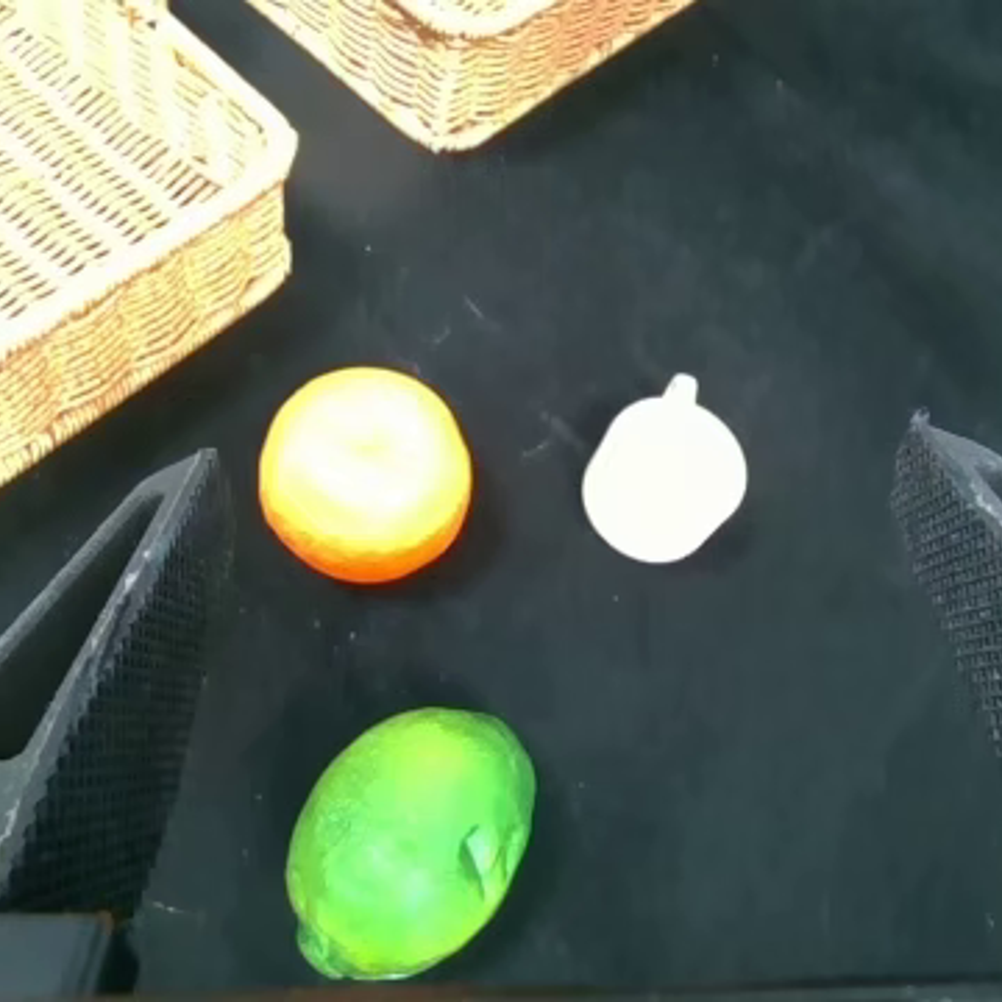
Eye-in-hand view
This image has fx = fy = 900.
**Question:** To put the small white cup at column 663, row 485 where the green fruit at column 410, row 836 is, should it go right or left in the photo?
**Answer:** Left

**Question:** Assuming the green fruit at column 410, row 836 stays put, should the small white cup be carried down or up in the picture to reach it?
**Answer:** Down

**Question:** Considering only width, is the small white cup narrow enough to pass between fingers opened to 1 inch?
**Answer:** No

